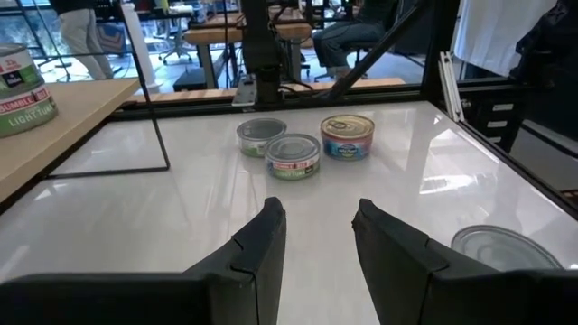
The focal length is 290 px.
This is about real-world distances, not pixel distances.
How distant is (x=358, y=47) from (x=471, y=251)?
2.464 m

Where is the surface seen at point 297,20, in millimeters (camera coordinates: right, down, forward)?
(37, -952, 1909)

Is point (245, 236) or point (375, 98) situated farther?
point (375, 98)

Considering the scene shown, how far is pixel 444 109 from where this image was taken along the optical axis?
1.991 ft

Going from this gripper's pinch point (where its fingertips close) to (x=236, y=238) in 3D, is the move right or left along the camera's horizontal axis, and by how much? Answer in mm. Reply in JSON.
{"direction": "left", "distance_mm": 24}

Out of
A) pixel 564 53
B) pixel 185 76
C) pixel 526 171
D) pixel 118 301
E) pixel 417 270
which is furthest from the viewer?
pixel 185 76

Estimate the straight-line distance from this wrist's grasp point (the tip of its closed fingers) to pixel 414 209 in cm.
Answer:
29.0

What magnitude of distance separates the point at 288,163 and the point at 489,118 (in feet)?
1.782

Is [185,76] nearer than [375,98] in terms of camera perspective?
No

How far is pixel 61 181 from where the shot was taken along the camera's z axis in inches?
17.98

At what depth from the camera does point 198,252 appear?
32.2 centimetres

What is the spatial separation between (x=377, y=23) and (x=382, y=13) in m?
0.083

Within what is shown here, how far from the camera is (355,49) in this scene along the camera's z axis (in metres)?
2.460

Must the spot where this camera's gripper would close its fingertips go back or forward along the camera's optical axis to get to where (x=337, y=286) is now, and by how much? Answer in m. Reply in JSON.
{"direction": "forward", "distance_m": 0.167}

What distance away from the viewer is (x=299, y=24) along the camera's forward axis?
1.836 m

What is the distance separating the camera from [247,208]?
378mm

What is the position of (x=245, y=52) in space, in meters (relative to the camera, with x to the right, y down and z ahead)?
(-0.092, -0.222, 0.574)

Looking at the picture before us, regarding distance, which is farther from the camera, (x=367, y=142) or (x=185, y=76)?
(x=185, y=76)

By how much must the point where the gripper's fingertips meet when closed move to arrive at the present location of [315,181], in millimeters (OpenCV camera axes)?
(24, 4, 310)

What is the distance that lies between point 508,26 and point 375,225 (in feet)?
9.608

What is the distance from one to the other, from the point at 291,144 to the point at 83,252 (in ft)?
0.964

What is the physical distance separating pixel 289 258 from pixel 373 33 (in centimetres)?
244.6

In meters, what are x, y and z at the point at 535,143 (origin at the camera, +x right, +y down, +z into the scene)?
(1.777, -0.164, 2.112)

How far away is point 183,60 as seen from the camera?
12.610 ft

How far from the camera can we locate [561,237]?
12.28 inches

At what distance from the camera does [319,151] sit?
42.8 centimetres

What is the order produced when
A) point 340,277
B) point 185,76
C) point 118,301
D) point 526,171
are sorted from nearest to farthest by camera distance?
point 118,301, point 340,277, point 526,171, point 185,76
